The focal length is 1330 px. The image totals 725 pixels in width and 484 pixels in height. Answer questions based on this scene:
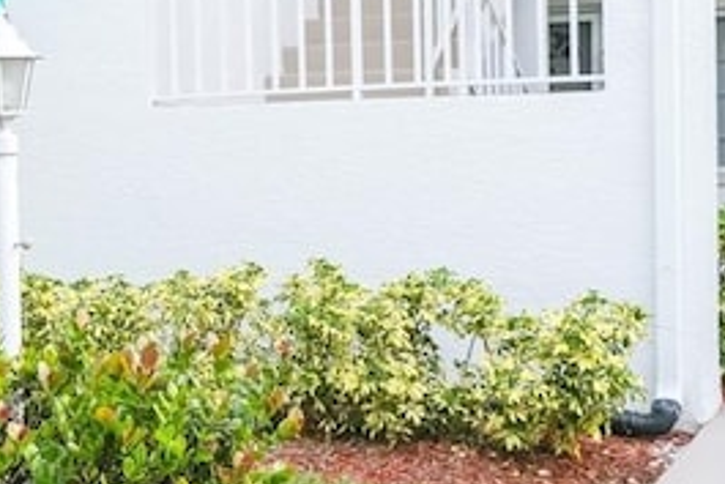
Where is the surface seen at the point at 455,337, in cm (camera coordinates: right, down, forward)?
(48, 50, 718)

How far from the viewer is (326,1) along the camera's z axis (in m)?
7.79

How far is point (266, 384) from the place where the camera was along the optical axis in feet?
11.3

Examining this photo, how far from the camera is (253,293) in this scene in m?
7.12

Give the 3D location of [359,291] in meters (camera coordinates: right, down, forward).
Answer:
(-0.02, 0.25, 6.90)

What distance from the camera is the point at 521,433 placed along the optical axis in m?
6.39

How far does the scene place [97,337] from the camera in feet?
22.2

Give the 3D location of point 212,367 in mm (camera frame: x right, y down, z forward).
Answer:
(-389, 325, 3438)

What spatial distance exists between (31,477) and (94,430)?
0.18 m

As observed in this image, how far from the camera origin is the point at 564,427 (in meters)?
6.38

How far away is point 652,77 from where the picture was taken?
687cm

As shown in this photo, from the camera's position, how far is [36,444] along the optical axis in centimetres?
307

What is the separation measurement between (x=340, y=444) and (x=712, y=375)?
81.0 inches

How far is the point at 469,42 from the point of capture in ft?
25.8

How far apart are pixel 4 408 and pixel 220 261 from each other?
16.0ft

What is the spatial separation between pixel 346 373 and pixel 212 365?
324cm
